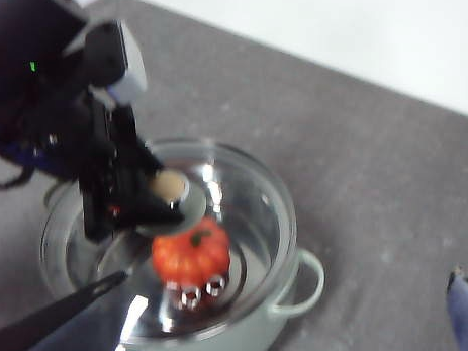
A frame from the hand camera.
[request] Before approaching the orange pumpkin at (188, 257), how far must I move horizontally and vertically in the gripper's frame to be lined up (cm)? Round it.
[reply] Left: 10 cm, down: 15 cm
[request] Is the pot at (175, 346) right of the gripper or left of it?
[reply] Left
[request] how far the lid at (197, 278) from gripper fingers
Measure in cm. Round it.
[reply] ~34 cm
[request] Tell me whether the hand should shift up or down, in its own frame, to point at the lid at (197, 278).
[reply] Down
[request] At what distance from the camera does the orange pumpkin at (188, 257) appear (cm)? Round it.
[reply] ~45 cm
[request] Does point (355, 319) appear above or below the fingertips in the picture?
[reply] Below
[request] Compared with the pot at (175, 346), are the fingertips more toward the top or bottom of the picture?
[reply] Top
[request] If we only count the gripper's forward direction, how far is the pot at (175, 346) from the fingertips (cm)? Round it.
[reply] ~19 cm
